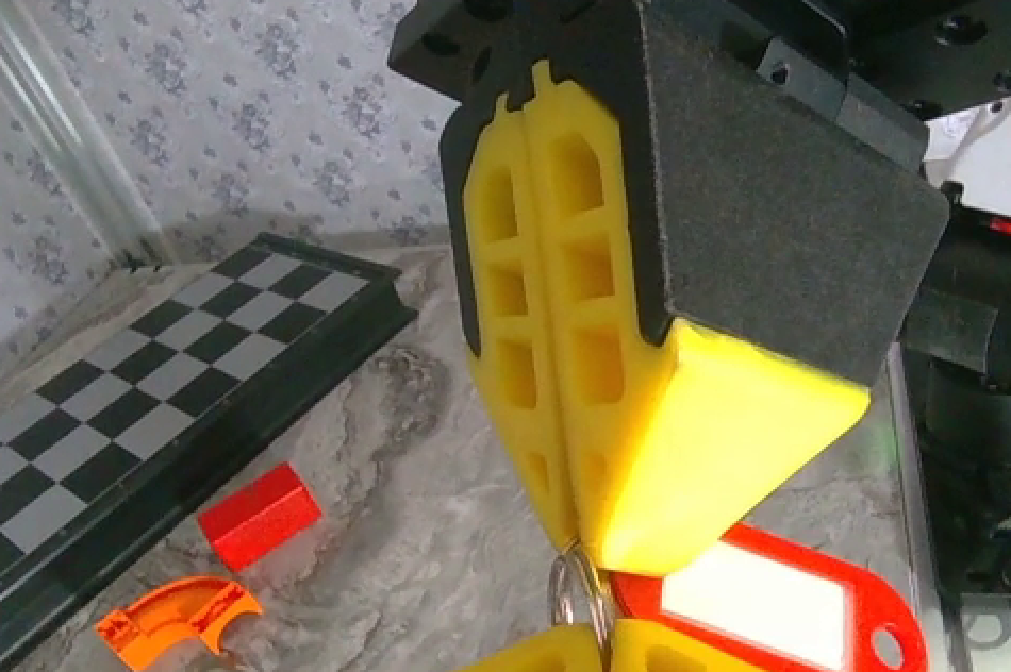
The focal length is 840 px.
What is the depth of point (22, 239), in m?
0.766
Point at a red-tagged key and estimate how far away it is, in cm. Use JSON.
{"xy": [782, 605], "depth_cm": 11.9}
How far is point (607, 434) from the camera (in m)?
0.103
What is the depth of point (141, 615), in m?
0.458
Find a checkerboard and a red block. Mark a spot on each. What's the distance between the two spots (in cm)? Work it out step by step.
Checkerboard: pixel (35, 481), depth ≈ 52.3 cm
Red block: pixel (271, 509), depth ≈ 48.1 cm
Offset across the image ≈ 16.7 cm
Depth offset = 52.3 − 48.1 = 4.2 cm
Straight-line distance = √(offset across the image² + depth offset²) = √(16.7² + 4.2²) = 17.2 cm
